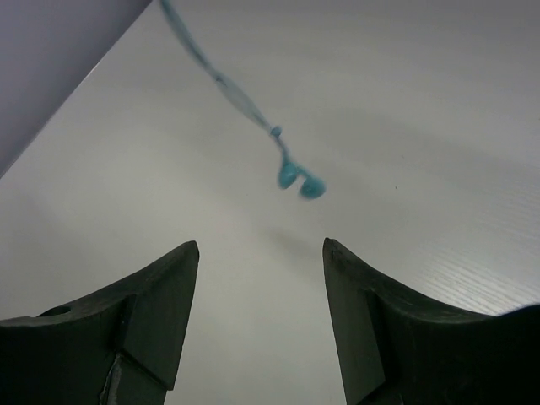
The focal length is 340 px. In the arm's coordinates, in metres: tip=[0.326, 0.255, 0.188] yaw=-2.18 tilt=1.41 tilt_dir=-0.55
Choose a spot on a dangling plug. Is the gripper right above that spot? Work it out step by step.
Dangling plug: at (313, 188)
Going straight down, the gripper lands at: (328, 317)
Error right in the image ≈ -0.002 m
Error up in the image ≈ 0.124 m
Image right, in the arm's axes = (cos(yaw), sin(yaw)) = (cos(-2.18), sin(-2.18)) = (-0.572, -0.820)
Image up, in the arm's axes = (-sin(yaw), cos(yaw)) = (0.820, -0.572)
Move = error right × image right + error up × image up = -0.002 × (-0.572, -0.820) + 0.124 × (0.820, -0.572) = (0.103, -0.069) m
New position = tip + move = (0.326, 0.255) + (0.103, -0.069) = (0.429, 0.186) m
Distance to move = √(0.103² + (-0.069)²) = 0.124 m
Lined up (within 0.02 m)? 0.124 ≥ 0.02, so no
